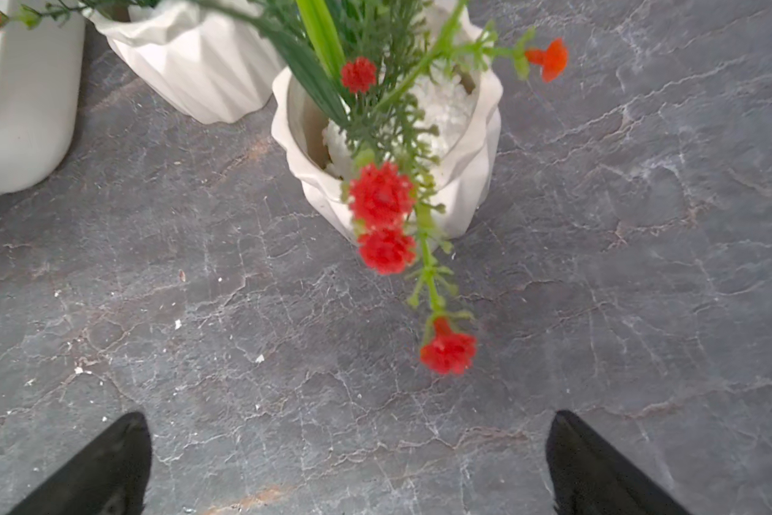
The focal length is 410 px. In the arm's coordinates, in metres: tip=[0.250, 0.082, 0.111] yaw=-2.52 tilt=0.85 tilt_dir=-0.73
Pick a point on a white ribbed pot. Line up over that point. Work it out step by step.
White ribbed pot: pixel (297, 125)
Going straight down, the gripper lands at: (406, 413)
Offset right in the image ≈ -0.029 m
Offset up in the image ≈ 0.098 m
Image right, in the arm's axes = (cos(yaw), sin(yaw)) = (cos(-2.52), sin(-2.52)) = (-0.813, -0.582)
Image up, in the arm's axes = (-sin(yaw), cos(yaw)) = (0.582, -0.813)
Move = offset right × image right + offset up × image up = -0.029 × (-0.813, -0.582) + 0.098 × (0.582, -0.813) = (0.081, -0.063) m
New position = tip + move = (0.250, 0.082) + (0.081, -0.063) = (0.331, 0.019) m
Distance to move = √(0.081² + (-0.063)²) = 0.103 m
Already lined up (within 0.02 m)? 0.103 ≥ 0.02, so no
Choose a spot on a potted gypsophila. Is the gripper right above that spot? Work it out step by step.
Potted gypsophila: pixel (199, 57)
Going straight down, the gripper lands at: (406, 413)
Offset right in the image ≈ -0.090 m
Offset up in the image ≈ 0.153 m
Image right, in the arm's axes = (cos(yaw), sin(yaw)) = (cos(-2.52), sin(-2.52)) = (-0.813, -0.582)
Image up, in the arm's axes = (-sin(yaw), cos(yaw)) = (0.582, -0.813)
Move = offset right × image right + offset up × image up = -0.090 × (-0.813, -0.582) + 0.153 × (0.582, -0.813) = (0.162, -0.072) m
New position = tip + move = (0.250, 0.082) + (0.162, -0.072) = (0.412, 0.010) m
Distance to move = √(0.162² + (-0.072)²) = 0.177 m
Lined up (within 0.02 m)? 0.177 ≥ 0.02, so no
